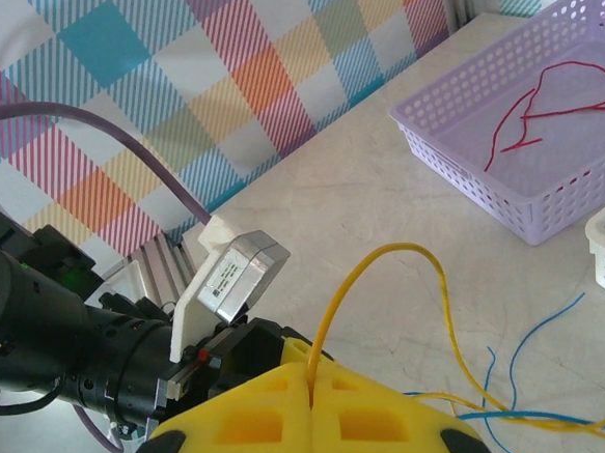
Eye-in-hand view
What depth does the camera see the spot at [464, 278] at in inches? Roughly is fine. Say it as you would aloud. seventeen inches
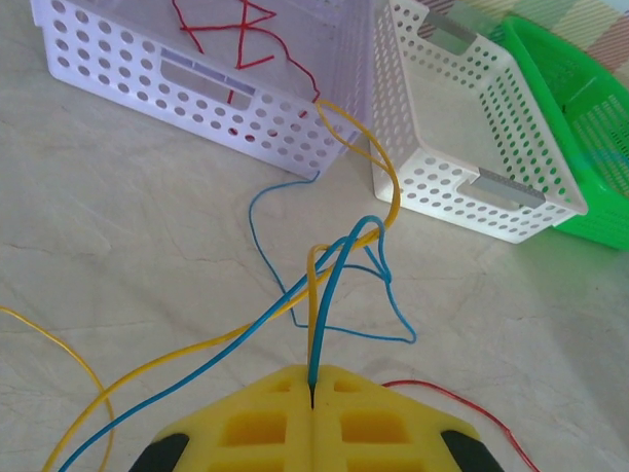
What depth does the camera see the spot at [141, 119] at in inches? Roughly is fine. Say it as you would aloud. thirteen inches
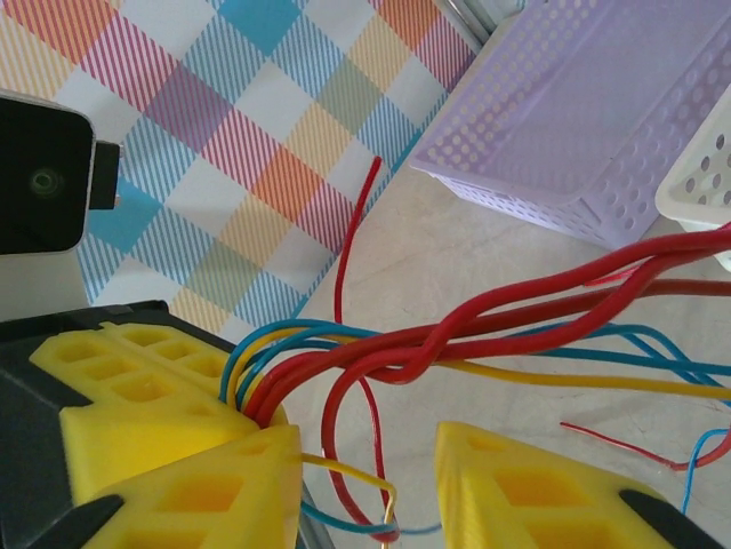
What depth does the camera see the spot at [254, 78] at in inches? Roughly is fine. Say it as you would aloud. twenty-six inches
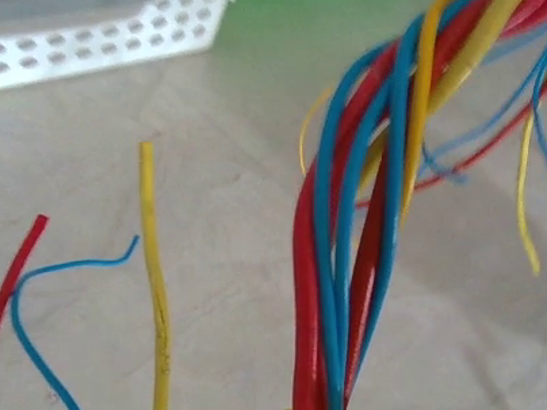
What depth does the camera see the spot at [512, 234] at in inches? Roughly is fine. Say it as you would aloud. fifteen inches
